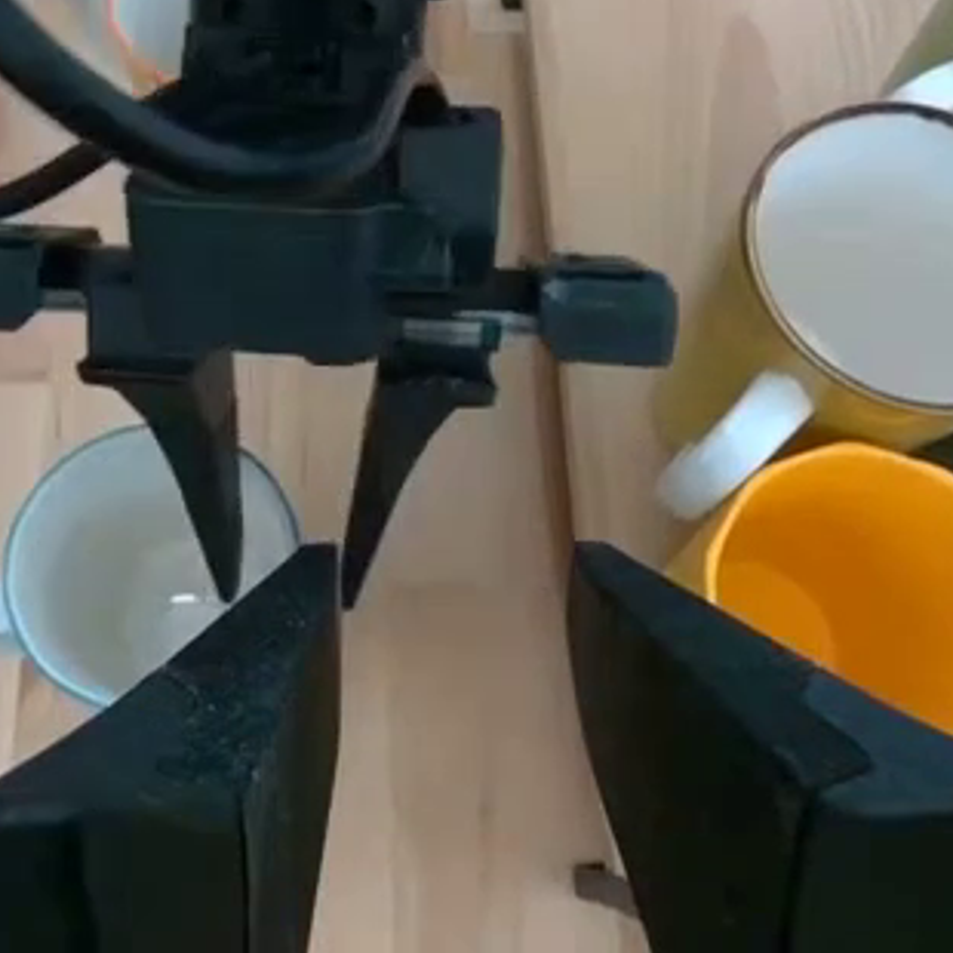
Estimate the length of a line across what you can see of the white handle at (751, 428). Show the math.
Actual span ≈ 4.9 cm
Edge pixels: (670, 510), (798, 382)
Span in the image = sqrt((798 - 670)^2 + (510 - 382)^2) = 181 px
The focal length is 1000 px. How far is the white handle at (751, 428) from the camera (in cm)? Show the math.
Distance = focal length * actual span / span in the image = 1000 * 4.9 / 181 = 27.1 cm
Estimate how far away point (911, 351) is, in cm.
25.8
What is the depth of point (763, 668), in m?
0.07
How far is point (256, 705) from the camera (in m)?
0.07
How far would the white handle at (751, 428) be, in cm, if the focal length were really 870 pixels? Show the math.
Distance = focal length * actual span / span in the image = 870 * 4.9 / 181 = 23.6 cm
